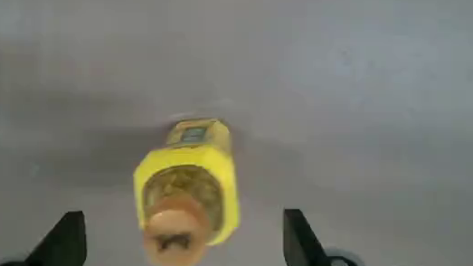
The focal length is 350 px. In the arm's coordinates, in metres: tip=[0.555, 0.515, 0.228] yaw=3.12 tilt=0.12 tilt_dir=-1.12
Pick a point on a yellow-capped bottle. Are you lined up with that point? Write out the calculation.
Yellow-capped bottle: at (185, 191)
Spot straight below the gripper: (196, 184)
Error right in the image ≈ -0.005 m
Error up in the image ≈ -0.003 m
Image right, in the arm's axes = (cos(yaw), sin(yaw)) = (cos(3.12), sin(3.12)) = (-1.000, 0.022)
Image up, in the arm's axes = (-sin(yaw), cos(yaw)) = (-0.022, -1.000)
Move = error right × image right + error up × image up = -0.005 × (-1.000, 0.022) + (-0.003) × (-0.022, -1.000) = (0.005, 0.003) m
Target = tip + move = (0.555, 0.515) + (0.005, 0.003) = (0.560, 0.518) m
Length of the move = √(0.005² + 0.003²) = 0.006 m
Lined up (within 0.02 m)? 0.006 < 0.02, so yes
